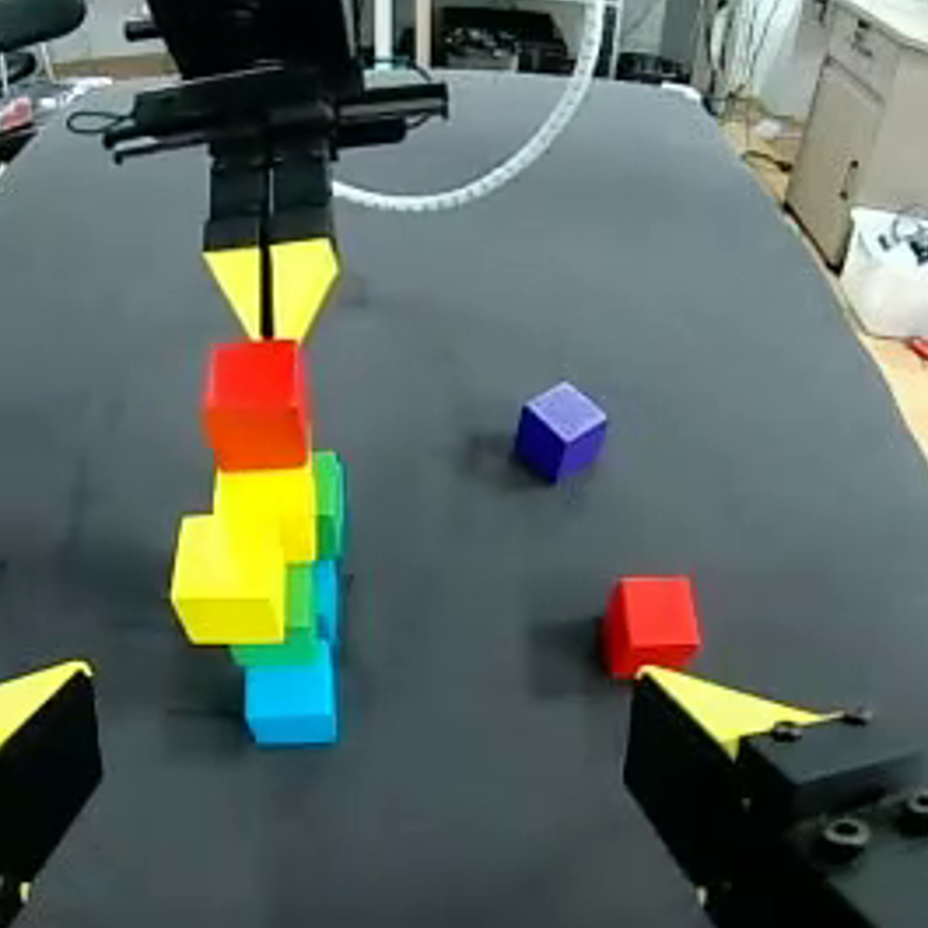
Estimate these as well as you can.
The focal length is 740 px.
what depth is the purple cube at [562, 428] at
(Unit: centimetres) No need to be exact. That's 33 cm.
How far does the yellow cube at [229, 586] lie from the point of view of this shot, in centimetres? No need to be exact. Roughly 21 cm.
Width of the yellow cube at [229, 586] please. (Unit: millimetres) 34 mm or so.
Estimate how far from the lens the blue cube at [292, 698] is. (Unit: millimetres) Maybe 243 mm.
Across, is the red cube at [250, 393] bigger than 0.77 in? yes
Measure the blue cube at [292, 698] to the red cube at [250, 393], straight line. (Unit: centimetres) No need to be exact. Around 11 cm, point to point.
